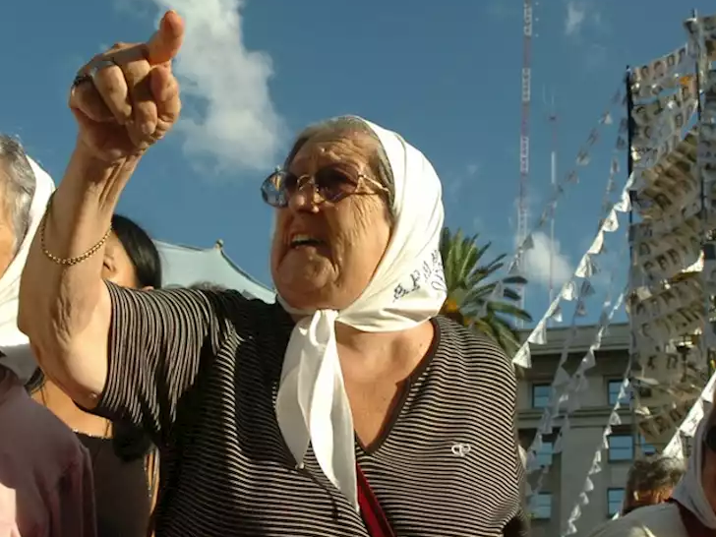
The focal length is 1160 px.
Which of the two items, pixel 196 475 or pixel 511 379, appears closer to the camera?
pixel 196 475

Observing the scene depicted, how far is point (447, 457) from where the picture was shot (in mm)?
2070

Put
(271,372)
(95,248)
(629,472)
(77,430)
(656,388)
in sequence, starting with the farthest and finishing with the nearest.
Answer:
1. (656,388)
2. (629,472)
3. (77,430)
4. (271,372)
5. (95,248)

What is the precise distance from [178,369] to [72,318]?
11.4 inches

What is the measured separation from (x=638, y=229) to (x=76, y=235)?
20046 mm

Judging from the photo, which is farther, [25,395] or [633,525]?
[633,525]

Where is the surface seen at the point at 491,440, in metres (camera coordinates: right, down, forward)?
(0.25, 0.33, 2.18)

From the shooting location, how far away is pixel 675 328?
64.1 ft

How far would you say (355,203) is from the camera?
219 centimetres

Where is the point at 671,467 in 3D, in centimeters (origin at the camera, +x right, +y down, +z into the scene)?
(137, 87, 501)

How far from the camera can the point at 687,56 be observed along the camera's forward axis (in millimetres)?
19717

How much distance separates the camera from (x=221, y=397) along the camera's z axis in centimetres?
199

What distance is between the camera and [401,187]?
2.26 metres

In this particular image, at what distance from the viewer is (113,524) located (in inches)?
94.7

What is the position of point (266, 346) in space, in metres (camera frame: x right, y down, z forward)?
(-0.17, 0.14, 2.11)

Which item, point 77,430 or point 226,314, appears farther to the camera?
point 77,430

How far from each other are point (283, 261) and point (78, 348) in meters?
0.51

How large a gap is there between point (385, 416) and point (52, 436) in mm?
661

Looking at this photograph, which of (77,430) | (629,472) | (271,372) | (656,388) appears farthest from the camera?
(656,388)

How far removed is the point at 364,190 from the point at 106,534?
90 centimetres

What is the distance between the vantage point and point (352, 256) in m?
2.16

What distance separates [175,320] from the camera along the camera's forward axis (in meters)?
2.02

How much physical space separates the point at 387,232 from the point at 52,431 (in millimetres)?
762
